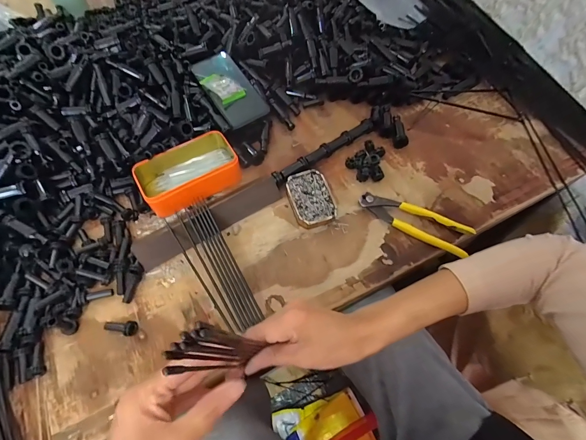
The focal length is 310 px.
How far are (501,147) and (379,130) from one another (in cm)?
19.8

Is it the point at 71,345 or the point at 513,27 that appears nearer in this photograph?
the point at 71,345

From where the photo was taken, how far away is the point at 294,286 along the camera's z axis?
414 millimetres

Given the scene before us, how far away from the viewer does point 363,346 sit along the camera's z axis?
31.0 cm

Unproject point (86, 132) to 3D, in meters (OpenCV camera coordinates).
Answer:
(-0.315, -0.134, 0.470)

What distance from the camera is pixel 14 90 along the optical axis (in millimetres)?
465

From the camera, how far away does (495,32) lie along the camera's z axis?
1.816 ft

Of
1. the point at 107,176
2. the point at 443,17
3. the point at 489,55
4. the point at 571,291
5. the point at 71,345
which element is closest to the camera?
the point at 571,291

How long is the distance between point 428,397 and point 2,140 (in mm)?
696

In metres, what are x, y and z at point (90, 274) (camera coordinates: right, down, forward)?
(-0.265, 0.071, 0.401)

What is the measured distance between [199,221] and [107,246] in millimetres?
133

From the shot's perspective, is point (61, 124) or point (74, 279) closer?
point (74, 279)

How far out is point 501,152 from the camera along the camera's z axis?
0.498 metres

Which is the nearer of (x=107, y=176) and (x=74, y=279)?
(x=74, y=279)

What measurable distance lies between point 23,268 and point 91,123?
0.233 metres

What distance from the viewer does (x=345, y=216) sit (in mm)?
463

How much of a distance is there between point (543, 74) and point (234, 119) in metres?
0.537

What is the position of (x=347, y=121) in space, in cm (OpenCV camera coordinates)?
(9.6, -17.4, 54.1)

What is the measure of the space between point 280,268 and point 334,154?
0.213 metres

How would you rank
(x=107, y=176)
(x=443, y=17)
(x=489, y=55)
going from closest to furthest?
1. (x=107, y=176)
2. (x=489, y=55)
3. (x=443, y=17)

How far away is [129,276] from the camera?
407mm

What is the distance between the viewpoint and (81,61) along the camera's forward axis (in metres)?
0.512

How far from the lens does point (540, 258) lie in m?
0.315
